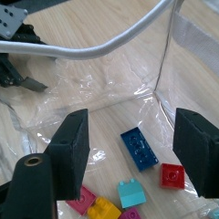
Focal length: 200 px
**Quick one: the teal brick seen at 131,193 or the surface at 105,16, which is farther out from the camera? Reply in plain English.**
Out of the surface at 105,16 and the teal brick seen at 131,193, the one further from the camera is the surface at 105,16.

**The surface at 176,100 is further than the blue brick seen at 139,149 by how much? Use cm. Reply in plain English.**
The range offset of the surface at 176,100 beyond the blue brick seen at 139,149 is 5 cm.

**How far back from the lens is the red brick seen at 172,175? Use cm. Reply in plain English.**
The range from the camera to the red brick seen at 172,175 is 27 cm.

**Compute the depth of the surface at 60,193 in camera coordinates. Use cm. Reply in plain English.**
The estimated depth of the surface at 60,193 from the camera is 8 cm.

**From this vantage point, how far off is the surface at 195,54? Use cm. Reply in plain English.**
Along the camera's viewing axis, the surface at 195,54 is 20 cm out.

